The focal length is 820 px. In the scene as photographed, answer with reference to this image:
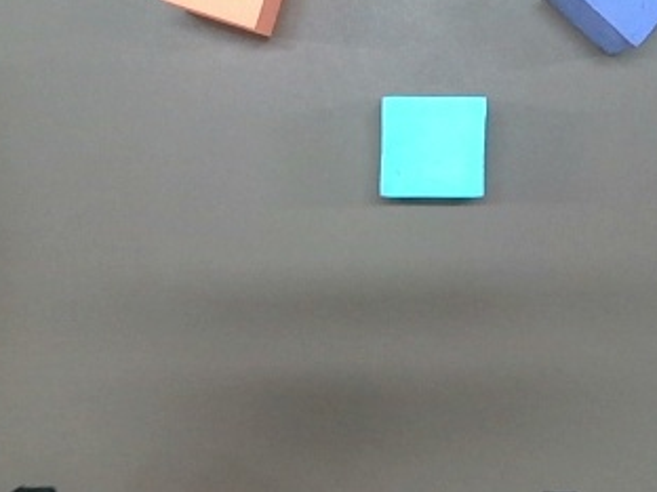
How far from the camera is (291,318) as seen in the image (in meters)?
0.556

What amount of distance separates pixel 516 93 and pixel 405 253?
128 mm

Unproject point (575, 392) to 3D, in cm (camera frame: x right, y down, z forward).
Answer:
(16.7, 9.8, 55.1)

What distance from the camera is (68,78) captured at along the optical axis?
0.541 metres

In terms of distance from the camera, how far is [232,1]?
0.466 meters

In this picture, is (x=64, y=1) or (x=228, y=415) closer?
(x=64, y=1)

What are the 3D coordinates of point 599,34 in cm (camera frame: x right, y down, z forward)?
(16.6, -13.0, 48.9)

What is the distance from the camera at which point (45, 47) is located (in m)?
0.538

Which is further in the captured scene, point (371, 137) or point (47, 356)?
point (47, 356)

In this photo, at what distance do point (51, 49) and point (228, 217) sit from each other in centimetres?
16.1

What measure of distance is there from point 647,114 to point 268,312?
0.282 metres

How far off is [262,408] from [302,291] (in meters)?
0.087

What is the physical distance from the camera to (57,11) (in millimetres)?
534

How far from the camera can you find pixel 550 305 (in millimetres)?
543

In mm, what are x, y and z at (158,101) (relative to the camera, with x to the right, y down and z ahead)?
(-112, -96, 539)

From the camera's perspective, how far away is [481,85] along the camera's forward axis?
524 mm

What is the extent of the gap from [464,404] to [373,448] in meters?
0.069

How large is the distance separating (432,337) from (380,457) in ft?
0.300

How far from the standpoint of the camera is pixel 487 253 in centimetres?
54.0

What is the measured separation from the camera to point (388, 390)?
55.9 centimetres
